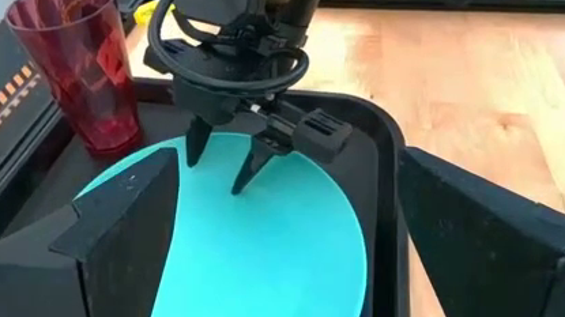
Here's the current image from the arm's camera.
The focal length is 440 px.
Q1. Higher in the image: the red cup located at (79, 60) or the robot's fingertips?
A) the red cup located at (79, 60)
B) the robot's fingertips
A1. A

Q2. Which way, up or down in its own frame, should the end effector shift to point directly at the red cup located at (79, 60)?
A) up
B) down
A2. B

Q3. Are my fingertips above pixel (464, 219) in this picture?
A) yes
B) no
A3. A

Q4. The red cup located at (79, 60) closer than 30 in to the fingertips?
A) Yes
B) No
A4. A

